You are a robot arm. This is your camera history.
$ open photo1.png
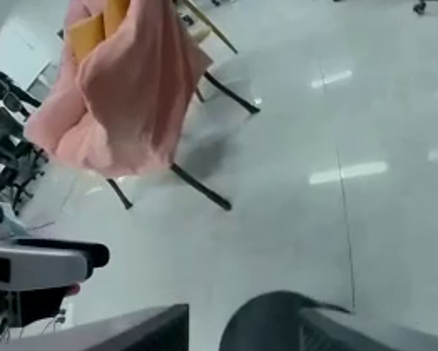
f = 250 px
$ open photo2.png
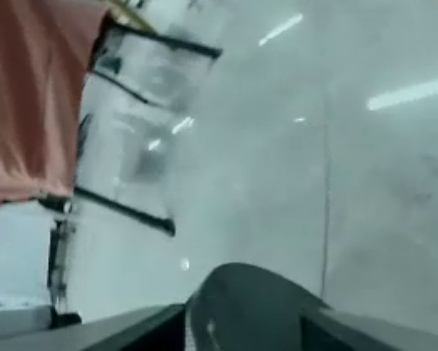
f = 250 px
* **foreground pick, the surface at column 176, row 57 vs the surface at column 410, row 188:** the surface at column 410, row 188
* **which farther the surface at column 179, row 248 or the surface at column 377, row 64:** the surface at column 179, row 248
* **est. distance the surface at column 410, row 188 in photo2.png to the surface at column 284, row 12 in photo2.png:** 45.4 cm
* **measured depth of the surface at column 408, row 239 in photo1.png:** 48.3 cm
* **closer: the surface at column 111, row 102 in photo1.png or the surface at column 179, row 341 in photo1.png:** the surface at column 179, row 341 in photo1.png
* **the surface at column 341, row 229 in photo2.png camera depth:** 26.3 cm
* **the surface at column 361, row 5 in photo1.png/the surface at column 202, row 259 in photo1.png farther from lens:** the surface at column 361, row 5 in photo1.png
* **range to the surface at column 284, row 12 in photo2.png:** 48.0 cm
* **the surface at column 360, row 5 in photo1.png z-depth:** 122.5 cm
